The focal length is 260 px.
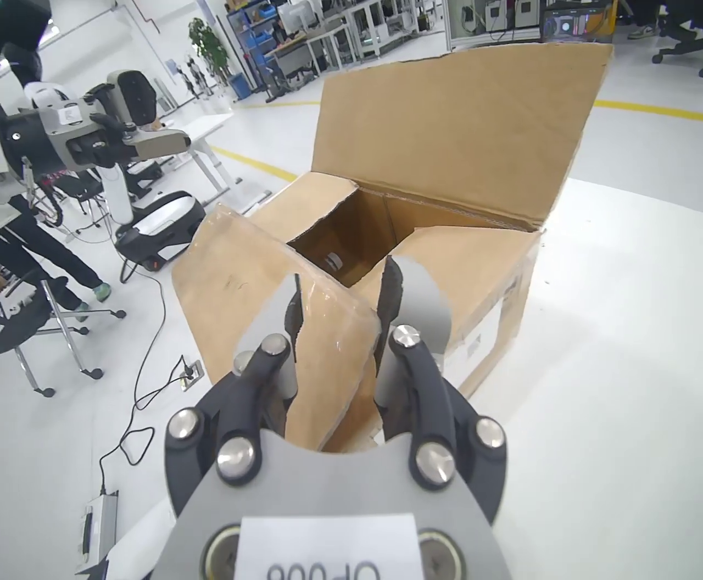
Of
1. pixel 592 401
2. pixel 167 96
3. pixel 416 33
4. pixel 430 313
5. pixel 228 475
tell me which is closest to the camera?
pixel 228 475

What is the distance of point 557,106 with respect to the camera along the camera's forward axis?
165mm

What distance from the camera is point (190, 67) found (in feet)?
15.824

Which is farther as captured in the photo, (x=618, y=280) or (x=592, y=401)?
(x=618, y=280)

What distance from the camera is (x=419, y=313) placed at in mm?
98

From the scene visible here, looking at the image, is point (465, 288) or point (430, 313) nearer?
point (430, 313)

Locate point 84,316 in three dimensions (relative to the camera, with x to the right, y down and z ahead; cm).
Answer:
(-192.7, 29.9, 186.2)

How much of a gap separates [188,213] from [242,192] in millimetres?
649

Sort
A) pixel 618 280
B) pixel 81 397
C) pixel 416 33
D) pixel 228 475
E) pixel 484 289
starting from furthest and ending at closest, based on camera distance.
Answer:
pixel 416 33, pixel 81 397, pixel 618 280, pixel 484 289, pixel 228 475

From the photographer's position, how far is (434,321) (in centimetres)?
9.7

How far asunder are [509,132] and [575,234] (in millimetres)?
244

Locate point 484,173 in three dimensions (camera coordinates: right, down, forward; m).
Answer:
(0.114, -0.084, 0.210)

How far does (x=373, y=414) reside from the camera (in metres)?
0.143

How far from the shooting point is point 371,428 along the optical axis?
143mm

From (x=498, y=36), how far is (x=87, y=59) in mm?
6612

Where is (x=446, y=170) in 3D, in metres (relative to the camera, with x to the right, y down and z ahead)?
(0.091, -0.095, 0.233)

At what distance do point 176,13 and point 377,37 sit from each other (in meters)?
3.911

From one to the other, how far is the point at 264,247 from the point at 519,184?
0.210 metres

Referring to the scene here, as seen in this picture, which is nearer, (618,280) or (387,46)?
(618,280)

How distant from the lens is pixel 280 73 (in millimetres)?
4322

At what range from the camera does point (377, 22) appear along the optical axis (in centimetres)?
371.9

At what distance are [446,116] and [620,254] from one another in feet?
0.932

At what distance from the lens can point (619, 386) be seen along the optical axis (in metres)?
0.222
